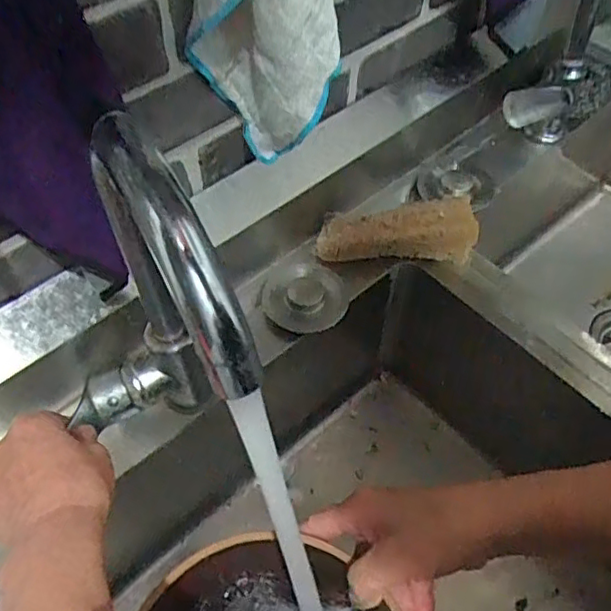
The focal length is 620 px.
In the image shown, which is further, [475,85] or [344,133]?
[475,85]

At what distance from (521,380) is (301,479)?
29.8cm

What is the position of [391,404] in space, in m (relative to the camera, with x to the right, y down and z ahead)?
(0.112, 0.129, 0.814)

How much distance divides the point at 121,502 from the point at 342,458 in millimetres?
264

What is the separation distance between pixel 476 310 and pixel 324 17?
0.325 m

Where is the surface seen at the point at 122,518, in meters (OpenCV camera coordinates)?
(-0.206, 0.240, 0.704)

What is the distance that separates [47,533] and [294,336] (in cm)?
32.4

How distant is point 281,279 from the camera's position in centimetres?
62.0

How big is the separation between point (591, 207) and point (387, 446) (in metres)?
0.543

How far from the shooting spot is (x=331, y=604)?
0.418m

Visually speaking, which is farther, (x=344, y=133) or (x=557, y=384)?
(x=344, y=133)

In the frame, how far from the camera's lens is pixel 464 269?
64.2cm

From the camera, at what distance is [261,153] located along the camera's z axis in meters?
0.536

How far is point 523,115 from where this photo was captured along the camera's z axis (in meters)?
0.731

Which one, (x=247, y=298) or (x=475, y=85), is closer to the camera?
(x=247, y=298)

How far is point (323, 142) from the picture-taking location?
62.7 centimetres

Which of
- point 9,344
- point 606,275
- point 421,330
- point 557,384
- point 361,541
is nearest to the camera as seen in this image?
point 361,541

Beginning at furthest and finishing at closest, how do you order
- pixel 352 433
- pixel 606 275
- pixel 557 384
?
pixel 606 275
pixel 352 433
pixel 557 384

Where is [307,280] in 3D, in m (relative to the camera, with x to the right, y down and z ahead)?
(0.002, -0.025, 0.620)

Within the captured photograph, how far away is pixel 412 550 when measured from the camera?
371 mm

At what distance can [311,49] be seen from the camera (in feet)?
1.424

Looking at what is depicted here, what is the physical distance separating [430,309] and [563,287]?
441 mm

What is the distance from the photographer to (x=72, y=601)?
0.281m
